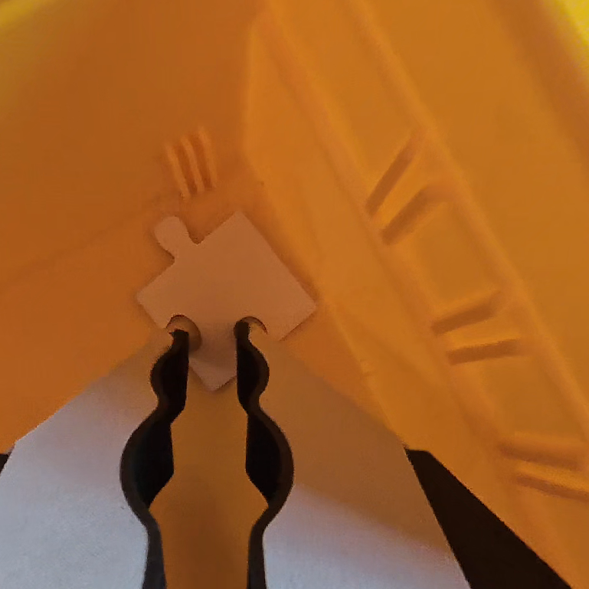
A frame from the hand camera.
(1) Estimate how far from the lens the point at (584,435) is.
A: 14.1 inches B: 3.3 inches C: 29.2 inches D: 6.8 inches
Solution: B
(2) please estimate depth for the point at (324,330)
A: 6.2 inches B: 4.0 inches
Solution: A
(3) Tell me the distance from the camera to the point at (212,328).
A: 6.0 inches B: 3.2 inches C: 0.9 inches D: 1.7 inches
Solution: A
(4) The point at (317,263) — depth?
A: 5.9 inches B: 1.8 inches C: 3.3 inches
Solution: A
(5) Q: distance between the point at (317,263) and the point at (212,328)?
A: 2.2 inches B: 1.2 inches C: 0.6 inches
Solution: B
